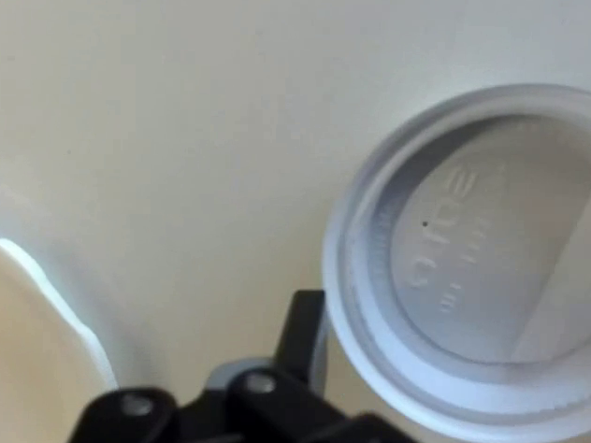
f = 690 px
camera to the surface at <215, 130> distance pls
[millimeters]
About 283 mm
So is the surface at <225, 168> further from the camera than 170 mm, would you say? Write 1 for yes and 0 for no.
1
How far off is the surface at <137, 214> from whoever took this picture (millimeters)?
About 295 mm
